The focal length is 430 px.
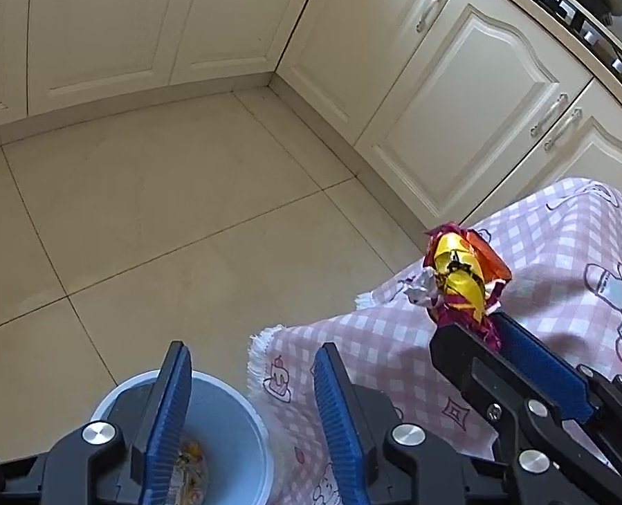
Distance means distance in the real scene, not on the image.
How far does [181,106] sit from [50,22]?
21.85 inches

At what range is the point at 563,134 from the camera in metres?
0.88

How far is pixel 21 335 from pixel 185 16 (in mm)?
872

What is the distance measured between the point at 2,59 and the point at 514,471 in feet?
3.40

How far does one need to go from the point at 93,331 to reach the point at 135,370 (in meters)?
0.12

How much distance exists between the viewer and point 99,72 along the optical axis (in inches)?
36.44

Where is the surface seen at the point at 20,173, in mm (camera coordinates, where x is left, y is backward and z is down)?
(701, -855, -196)

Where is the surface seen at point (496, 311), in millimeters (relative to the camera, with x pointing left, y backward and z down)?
(-74, -157, 23)

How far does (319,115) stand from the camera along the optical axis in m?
1.39

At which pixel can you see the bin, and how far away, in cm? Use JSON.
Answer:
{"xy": [231, 462], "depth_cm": 60.8}

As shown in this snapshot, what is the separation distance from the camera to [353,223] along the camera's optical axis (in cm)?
126.7

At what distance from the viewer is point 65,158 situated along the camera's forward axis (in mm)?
939

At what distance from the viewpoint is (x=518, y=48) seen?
873mm

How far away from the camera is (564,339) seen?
22.7cm

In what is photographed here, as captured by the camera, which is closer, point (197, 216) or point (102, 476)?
point (102, 476)

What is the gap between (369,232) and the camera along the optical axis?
127.4 cm

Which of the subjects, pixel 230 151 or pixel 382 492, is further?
pixel 230 151

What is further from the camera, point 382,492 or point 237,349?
point 237,349

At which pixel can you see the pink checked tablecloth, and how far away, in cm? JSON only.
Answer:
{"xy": [563, 324], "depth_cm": 23.3}
